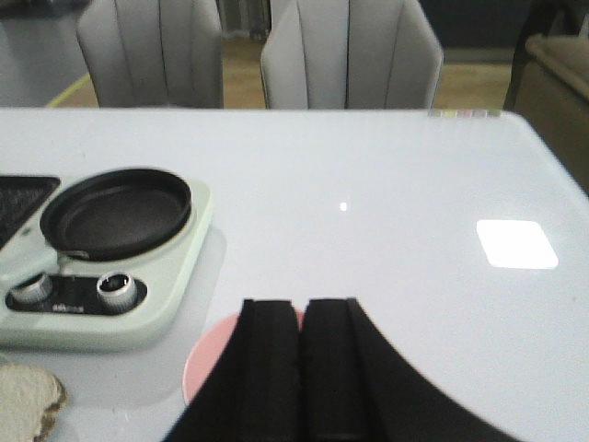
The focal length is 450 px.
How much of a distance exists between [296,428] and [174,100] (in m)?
1.712

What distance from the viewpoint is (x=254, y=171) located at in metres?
0.728

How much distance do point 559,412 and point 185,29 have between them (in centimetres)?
148.9

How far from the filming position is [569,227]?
0.601 meters

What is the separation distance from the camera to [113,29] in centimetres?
152.9

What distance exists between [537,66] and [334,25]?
29.60 inches

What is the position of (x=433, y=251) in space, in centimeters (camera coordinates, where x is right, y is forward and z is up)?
(17.8, 56.9, -5.2)

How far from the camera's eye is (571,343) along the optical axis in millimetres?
459

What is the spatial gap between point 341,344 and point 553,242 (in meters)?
0.583

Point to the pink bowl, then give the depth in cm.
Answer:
[203, 359], 39.6 cm

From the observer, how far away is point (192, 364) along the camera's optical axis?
0.384 metres

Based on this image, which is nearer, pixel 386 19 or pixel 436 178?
pixel 436 178

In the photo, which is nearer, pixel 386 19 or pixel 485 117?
pixel 485 117

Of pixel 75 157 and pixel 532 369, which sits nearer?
pixel 532 369

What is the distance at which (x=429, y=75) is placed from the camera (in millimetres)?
1192

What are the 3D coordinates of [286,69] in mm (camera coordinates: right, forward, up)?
(-14, 1249, 387)

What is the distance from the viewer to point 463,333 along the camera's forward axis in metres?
0.471

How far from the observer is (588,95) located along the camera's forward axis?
1265mm
